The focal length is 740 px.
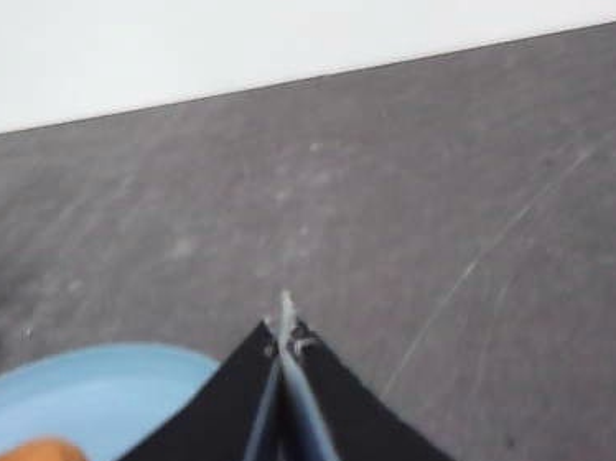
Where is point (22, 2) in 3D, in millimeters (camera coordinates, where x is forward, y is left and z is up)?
(736, 290, 232)

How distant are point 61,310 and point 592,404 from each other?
0.28 meters

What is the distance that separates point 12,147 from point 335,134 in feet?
1.03

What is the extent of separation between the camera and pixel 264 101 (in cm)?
67.1

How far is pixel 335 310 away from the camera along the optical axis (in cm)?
36.5

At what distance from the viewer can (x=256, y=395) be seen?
10.0 cm

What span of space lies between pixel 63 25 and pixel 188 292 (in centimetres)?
45.0

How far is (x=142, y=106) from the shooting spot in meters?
0.76

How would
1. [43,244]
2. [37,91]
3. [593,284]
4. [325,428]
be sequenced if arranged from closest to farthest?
[325,428]
[593,284]
[43,244]
[37,91]

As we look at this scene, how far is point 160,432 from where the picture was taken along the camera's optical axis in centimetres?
9.0

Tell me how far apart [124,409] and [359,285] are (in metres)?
0.13

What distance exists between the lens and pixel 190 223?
19.18 inches

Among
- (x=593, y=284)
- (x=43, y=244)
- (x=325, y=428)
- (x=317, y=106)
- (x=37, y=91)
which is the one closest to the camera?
(x=325, y=428)

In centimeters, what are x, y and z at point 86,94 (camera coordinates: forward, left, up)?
(76.6, 23.2, 14.3)

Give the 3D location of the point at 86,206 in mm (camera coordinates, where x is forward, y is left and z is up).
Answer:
(556, 167, 18)

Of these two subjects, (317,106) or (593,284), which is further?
(317,106)

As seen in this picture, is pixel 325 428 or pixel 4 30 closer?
pixel 325 428

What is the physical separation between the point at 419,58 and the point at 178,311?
1.336 ft

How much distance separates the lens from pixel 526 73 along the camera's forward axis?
61.0cm

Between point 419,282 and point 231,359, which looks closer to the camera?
point 231,359

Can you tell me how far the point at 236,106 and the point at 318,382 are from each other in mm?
592

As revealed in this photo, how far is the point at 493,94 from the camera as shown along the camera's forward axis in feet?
1.89

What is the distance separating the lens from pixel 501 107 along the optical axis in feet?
1.78
